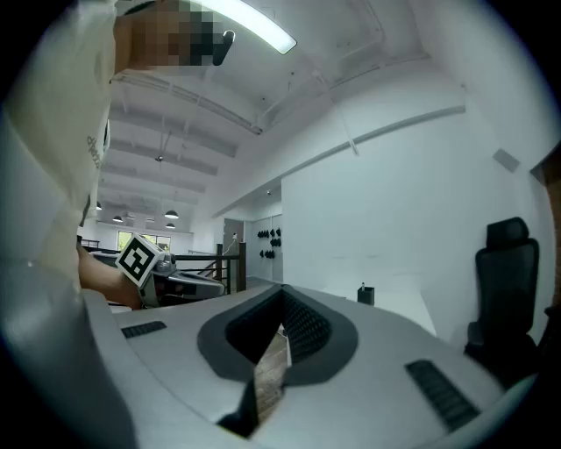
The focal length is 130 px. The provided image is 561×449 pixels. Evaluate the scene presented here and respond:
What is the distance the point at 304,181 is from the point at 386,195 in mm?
863

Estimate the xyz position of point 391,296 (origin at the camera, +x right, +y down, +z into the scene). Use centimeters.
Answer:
(74.1, 49.4, 67.1)

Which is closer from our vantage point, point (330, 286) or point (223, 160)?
point (330, 286)

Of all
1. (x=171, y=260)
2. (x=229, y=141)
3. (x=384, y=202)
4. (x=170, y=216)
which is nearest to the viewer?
(x=171, y=260)

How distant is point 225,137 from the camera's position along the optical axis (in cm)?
259.9

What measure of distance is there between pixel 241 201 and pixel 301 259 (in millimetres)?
1806

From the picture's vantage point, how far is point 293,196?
5.132 ft

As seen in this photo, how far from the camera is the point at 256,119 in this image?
185.3 centimetres

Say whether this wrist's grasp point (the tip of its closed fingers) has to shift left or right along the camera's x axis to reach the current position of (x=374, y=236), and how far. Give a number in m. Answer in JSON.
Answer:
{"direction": "right", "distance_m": 0.734}

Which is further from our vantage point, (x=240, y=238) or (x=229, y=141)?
(x=240, y=238)

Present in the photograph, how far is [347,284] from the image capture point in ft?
3.257

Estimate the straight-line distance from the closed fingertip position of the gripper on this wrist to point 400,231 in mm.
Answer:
1099

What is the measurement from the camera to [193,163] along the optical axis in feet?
10.928

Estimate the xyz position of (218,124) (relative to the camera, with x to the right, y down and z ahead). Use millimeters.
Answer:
(-1297, -2045, 2221)

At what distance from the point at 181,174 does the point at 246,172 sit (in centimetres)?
307.9

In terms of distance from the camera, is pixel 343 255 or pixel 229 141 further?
pixel 229 141

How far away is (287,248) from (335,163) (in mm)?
1064

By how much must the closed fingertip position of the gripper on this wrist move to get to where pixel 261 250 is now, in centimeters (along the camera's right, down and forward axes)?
(-68.8, 89.4, 448.4)

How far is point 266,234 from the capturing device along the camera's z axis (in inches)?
174.98

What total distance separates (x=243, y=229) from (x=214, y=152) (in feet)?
9.415

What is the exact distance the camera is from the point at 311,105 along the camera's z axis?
1462 millimetres

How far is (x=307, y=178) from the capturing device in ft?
4.758

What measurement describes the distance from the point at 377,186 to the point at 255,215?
4384 mm

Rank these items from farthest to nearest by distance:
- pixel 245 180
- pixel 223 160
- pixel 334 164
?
pixel 223 160 → pixel 245 180 → pixel 334 164

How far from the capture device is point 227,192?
295.0cm

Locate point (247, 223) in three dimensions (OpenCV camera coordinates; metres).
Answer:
(-1.309, -0.015, 5.048)

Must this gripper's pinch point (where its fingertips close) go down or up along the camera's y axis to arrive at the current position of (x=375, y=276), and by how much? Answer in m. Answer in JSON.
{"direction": "down", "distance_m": 0.354}
